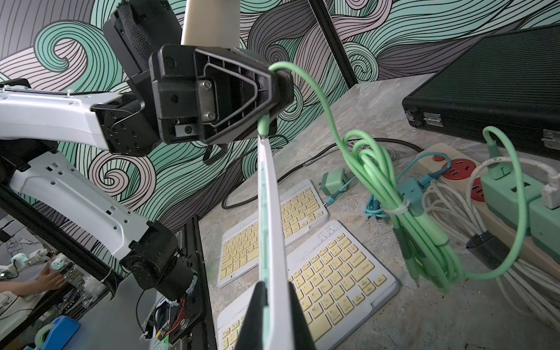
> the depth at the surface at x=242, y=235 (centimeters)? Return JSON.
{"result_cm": 51.5}
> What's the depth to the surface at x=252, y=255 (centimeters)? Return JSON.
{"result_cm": 44.8}
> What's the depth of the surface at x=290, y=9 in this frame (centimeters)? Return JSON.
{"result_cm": 73.6}
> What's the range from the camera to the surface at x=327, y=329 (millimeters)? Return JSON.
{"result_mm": 281}
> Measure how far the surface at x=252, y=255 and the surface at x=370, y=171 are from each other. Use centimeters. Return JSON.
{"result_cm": 36.8}
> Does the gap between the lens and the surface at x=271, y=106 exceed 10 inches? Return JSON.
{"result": false}
